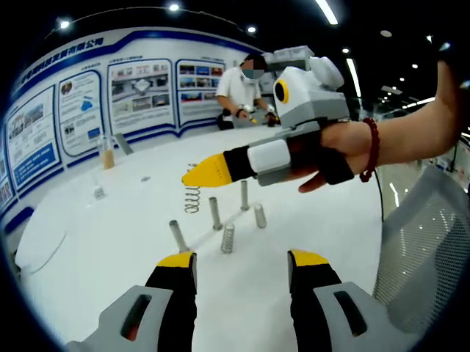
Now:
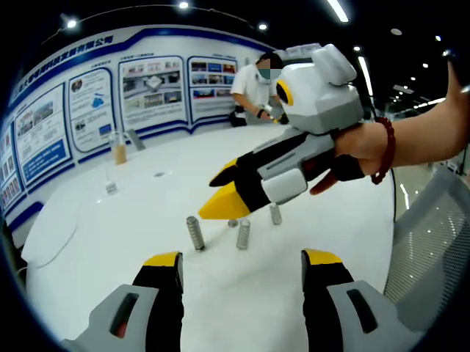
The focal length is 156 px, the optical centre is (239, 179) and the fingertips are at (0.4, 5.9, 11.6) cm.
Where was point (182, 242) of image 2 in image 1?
[167, 247]
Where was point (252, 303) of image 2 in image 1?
[238, 305]
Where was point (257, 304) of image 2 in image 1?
[244, 307]
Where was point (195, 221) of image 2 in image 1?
[177, 225]
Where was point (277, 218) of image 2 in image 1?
[262, 222]
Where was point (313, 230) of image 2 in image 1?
[299, 232]
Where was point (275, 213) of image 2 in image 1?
[260, 217]
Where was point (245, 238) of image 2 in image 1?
[230, 242]
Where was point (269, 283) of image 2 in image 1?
[255, 285]
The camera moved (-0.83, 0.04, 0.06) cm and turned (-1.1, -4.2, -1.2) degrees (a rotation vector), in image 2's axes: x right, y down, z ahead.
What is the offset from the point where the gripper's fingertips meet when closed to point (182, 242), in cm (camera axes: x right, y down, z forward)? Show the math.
Same point in image 1: (167, 247)
Lens distortion: too large to triangulate
Estimated depth ≈ 21.7 cm
Right of the camera ≈ -8.8 cm
Down from the camera ≈ 9.7 cm
Offset = (right, down, depth) - fingertips = (-8.8, 9.7, 21.7) - (0.4, 5.9, 11.6) = (-9.2, 3.8, 10.1) cm
Between the fingers? no
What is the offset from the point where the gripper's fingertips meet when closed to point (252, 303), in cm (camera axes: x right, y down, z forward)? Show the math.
Same point in image 1: (238, 305)
Lens distortion: too large to triangulate
Estimated depth ≈ 12.9 cm
Right of the camera ≈ 1.4 cm
Down from the camera ≈ 13.4 cm
Offset = (right, down, depth) - fingertips = (1.4, 13.4, 12.9) - (0.4, 5.9, 11.6) = (1.0, 7.5, 1.3) cm
Between the fingers? no
